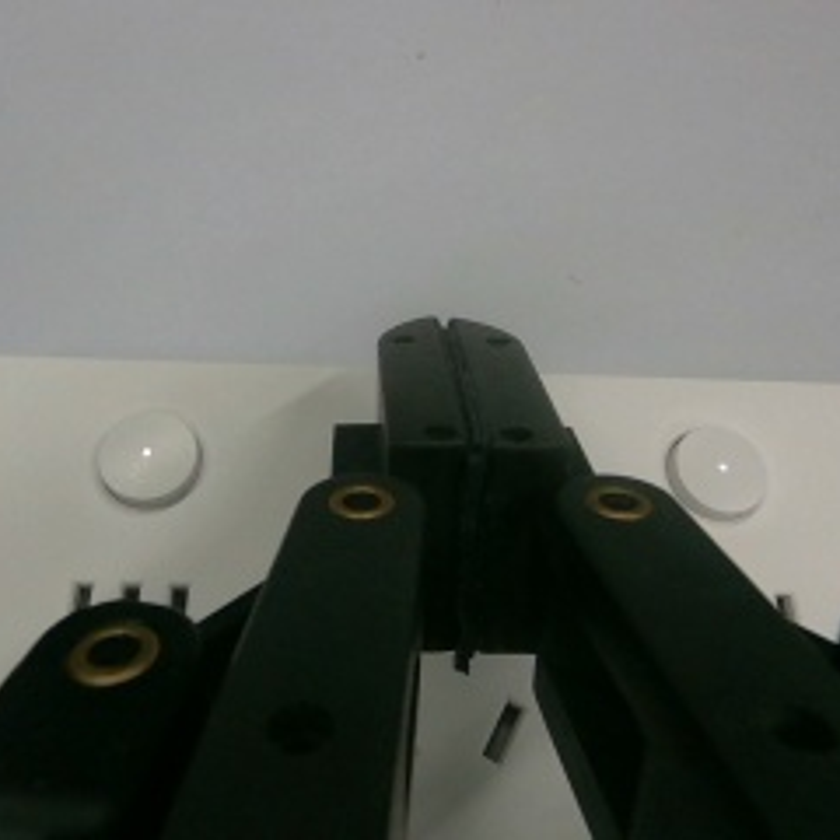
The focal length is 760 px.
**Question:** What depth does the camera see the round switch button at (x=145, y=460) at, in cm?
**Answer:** around 10.8 cm

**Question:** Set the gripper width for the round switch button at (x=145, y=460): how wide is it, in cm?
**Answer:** around 1.5 cm

